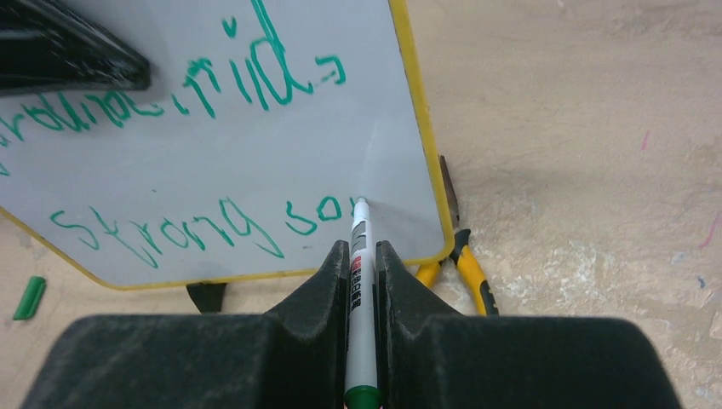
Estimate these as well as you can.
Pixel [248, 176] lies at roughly 20.8 centimetres from the camera.
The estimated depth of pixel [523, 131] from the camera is 28.9 centimetres.
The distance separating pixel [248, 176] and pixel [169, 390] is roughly 18.7 centimetres.
